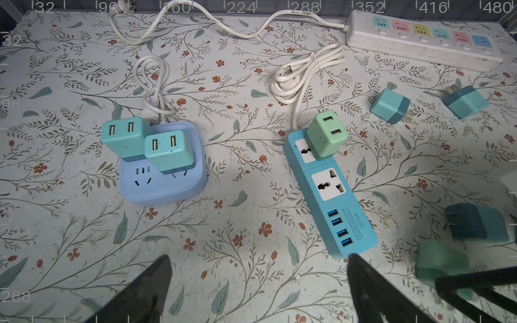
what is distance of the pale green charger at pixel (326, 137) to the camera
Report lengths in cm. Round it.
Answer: Approximately 20 centimetres
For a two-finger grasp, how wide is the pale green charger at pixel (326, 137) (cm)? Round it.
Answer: Approximately 4 centimetres
